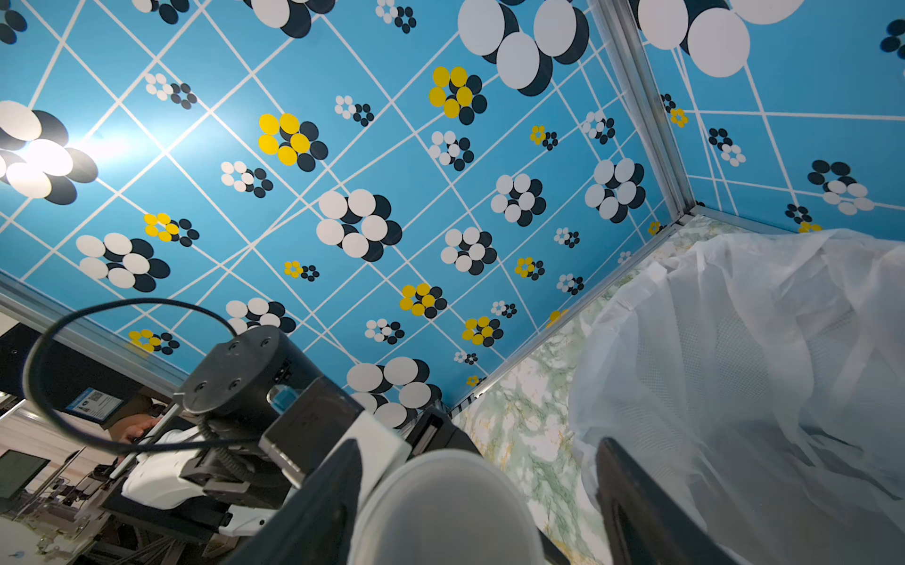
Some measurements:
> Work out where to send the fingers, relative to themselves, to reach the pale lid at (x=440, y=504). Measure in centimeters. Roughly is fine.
1 centimeter to the left, 1 centimeter down, 1 centimeter back
